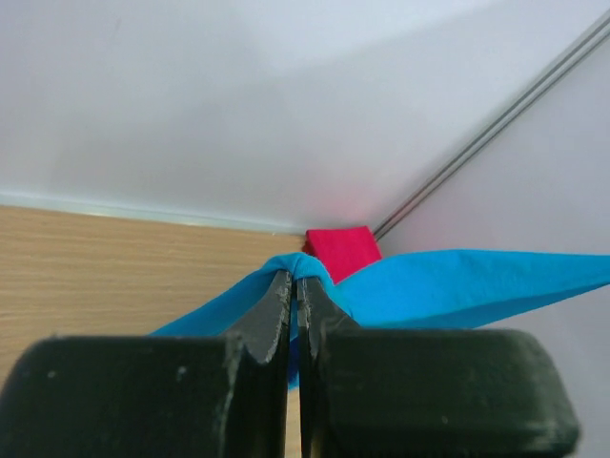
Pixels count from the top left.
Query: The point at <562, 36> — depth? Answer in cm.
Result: ~74.5 cm
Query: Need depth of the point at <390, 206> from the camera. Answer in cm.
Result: ~109.9 cm
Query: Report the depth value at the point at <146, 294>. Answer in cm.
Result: ~70.9 cm
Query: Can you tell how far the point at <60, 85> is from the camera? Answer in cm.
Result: ~55.5 cm
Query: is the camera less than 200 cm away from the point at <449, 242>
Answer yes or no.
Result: Yes
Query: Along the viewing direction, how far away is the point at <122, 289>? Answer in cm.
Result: ~69.1 cm
